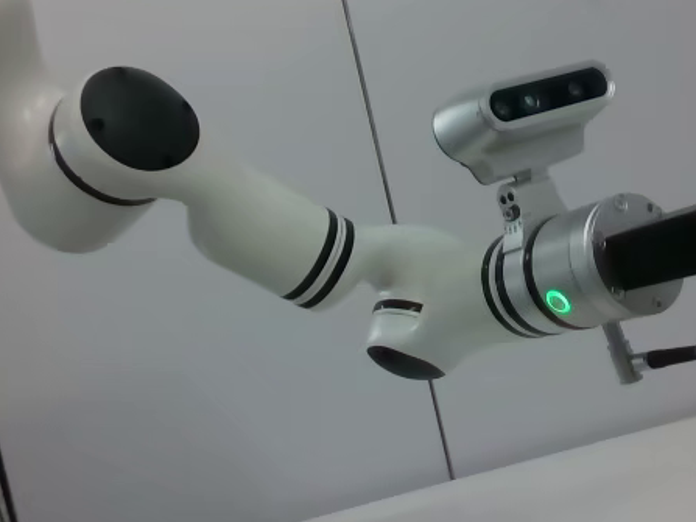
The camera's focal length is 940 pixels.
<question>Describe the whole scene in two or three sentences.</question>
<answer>A white jointed robot arm with dark caps and bands stretches across the view in front of a plain grey panelled wall. Near its end is a silver section with a camera-like device mounted above it, and black parts extend out of view on the right. A pale surface slopes across the lower right corner.</answer>
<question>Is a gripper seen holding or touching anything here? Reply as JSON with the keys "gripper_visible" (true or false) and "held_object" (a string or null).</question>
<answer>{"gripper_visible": false, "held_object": null}</answer>
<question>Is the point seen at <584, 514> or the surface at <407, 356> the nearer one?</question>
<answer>the surface at <407, 356></answer>
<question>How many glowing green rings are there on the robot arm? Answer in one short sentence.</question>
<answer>There is one glowing green ring.</answer>
